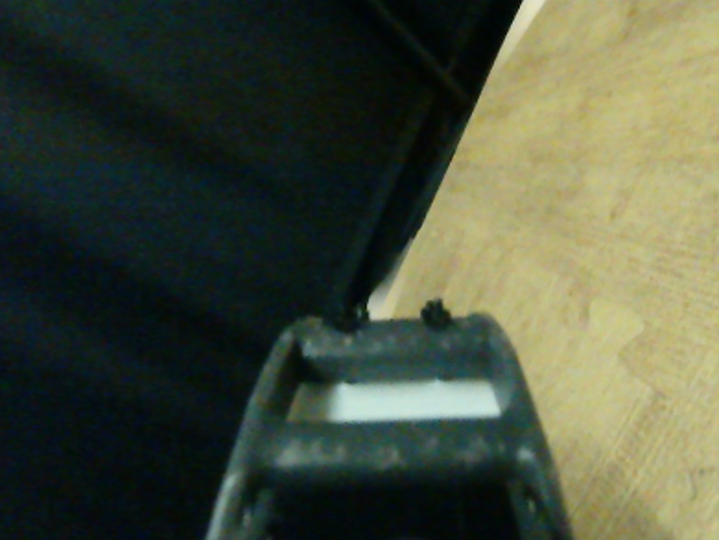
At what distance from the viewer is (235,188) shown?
2.506 feet

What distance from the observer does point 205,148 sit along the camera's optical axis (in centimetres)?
74.6

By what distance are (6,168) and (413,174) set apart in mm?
516

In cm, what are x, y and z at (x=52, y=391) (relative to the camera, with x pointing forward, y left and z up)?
(71.7, 39.3, -15.3)

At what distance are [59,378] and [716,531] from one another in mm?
746

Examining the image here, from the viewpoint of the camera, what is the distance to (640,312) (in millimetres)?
232

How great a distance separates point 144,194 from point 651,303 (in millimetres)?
657

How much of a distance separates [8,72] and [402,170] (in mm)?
501

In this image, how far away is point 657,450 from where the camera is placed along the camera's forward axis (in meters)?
0.19

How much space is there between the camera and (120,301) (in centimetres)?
73.5

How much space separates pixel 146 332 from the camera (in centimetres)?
74.7

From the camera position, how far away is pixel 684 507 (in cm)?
17.0

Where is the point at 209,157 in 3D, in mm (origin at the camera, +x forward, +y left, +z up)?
(749, 212, 150)

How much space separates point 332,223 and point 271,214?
87 mm

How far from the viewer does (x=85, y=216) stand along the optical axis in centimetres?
71.5

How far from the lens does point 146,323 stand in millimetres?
746

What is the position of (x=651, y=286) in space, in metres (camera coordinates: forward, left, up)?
(0.233, -0.120, -0.007)
